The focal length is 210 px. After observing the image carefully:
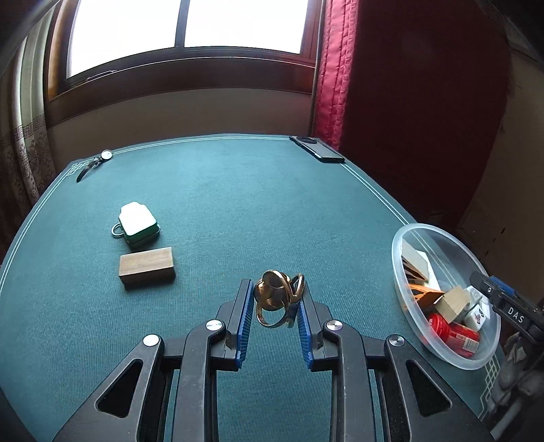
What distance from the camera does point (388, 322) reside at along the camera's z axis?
17.7cm

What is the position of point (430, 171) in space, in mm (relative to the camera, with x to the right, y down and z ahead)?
(720, -265, 724)

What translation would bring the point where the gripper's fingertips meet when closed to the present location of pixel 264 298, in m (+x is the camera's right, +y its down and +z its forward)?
(-0.004, 0.002, -0.022)

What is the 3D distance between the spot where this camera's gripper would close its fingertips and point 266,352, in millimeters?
66

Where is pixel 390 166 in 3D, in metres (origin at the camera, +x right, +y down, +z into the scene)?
(0.410, -0.222, 0.621)

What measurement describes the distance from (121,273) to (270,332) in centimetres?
15.0

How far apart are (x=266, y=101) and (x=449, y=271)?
27.71 inches

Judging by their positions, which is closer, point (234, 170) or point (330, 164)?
point (234, 170)

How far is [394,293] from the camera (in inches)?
8.04

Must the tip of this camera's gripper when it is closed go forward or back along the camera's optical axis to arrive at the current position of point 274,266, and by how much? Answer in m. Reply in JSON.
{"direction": "forward", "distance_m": 0.084}

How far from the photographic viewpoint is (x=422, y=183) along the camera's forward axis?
75.1 cm

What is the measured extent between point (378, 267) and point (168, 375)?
243 millimetres

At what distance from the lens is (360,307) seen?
18.8cm

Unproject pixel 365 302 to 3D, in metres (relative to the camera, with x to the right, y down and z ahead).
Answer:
(0.096, 0.075, 0.193)

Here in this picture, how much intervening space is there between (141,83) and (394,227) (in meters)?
0.787

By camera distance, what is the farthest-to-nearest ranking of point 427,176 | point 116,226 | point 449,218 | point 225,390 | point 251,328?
point 449,218 → point 427,176 → point 116,226 → point 251,328 → point 225,390

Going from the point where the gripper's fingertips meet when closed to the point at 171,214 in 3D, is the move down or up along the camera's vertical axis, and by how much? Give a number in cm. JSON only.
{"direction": "up", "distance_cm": 5.6}

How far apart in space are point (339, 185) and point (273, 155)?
0.517 feet

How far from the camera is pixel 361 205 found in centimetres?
33.5

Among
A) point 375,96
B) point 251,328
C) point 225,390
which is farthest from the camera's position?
point 375,96

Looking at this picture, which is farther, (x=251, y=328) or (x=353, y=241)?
(x=353, y=241)

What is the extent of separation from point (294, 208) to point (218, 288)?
16.0 cm

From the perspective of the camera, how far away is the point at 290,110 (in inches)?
26.17

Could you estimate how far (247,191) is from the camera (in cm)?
31.1

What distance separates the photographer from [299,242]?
0.803ft

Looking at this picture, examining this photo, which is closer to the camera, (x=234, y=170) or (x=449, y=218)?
(x=234, y=170)

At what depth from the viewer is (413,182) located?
71.8 centimetres
